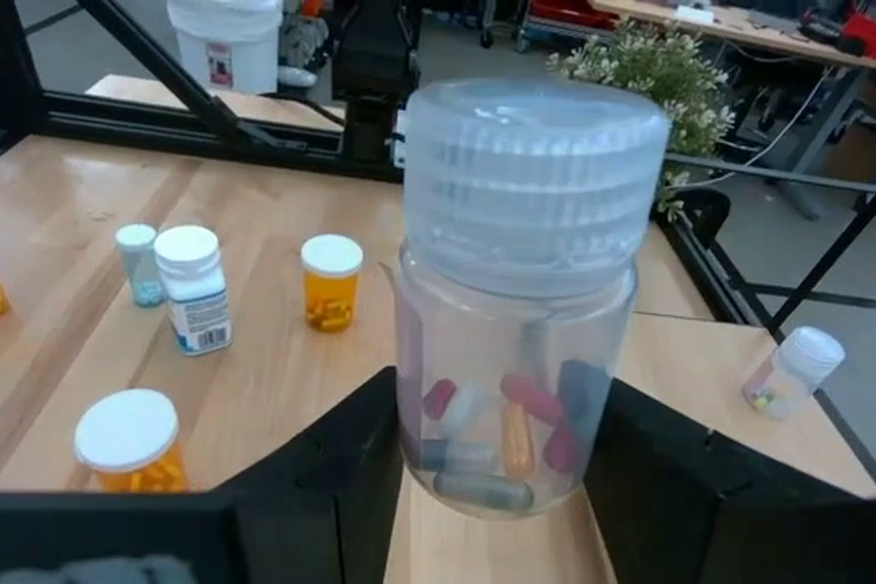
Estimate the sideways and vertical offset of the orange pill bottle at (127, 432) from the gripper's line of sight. left: 0.162 metres, down: 0.098 metres
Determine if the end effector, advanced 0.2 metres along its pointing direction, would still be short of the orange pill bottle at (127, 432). no
